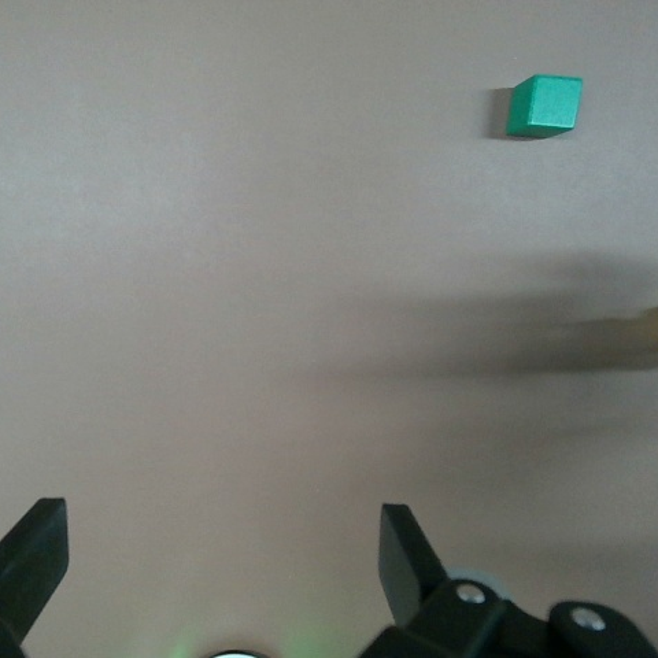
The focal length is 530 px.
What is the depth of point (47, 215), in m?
0.60
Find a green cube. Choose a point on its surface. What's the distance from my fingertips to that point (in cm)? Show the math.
Where the fingertips would meet: at (224, 535), depth ≈ 16.4 cm
Green cube: at (544, 104), depth ≈ 53.4 cm
Ahead = object depth − fingertip depth = 53.4 − 16.4 = 37.0 cm
Right of the fingertips ≈ 30.1 cm
Down from the fingertips ≈ -29.5 cm
Straight-line distance = √(ahead² + right² + down²) = √(37.0² + 30.1² + (-29.5)²) = 56.1 cm
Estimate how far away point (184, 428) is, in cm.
64.9
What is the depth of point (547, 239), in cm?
60.3
